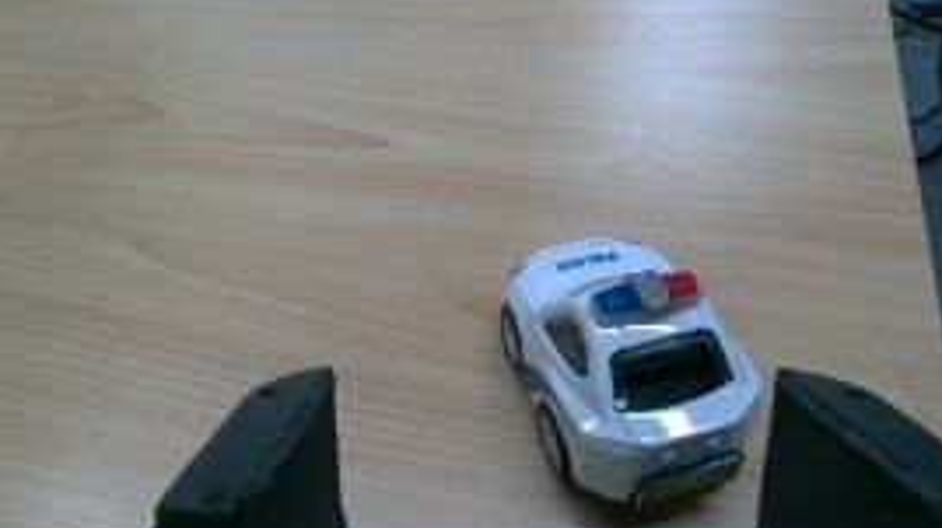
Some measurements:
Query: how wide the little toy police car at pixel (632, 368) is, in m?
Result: 0.041 m
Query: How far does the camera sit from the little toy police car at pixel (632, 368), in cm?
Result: 14.5 cm
